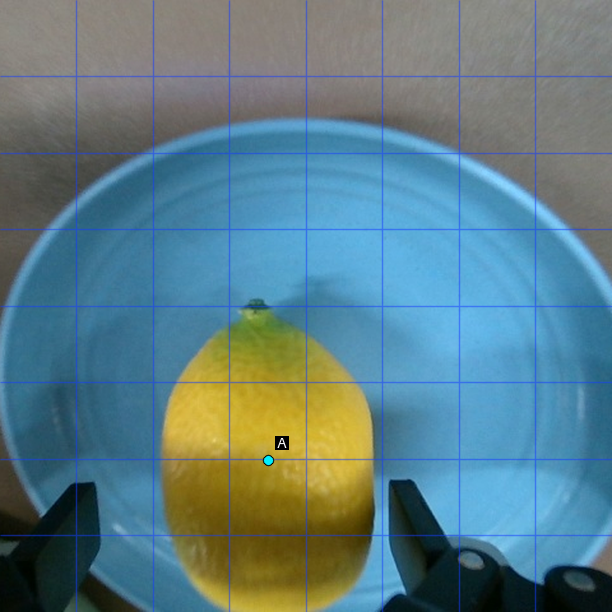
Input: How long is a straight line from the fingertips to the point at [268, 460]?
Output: 48mm
